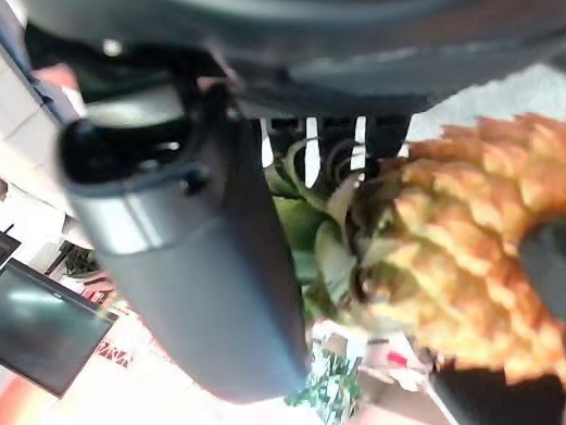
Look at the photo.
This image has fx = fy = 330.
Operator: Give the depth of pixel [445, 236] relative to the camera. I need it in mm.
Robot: 105 millimetres.
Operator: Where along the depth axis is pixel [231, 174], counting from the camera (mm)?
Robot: 57 millimetres.
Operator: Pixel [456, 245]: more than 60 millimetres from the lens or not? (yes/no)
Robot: Yes.
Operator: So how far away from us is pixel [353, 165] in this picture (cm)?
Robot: 12.8 centimetres.
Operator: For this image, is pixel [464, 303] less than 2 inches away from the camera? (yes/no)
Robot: No.
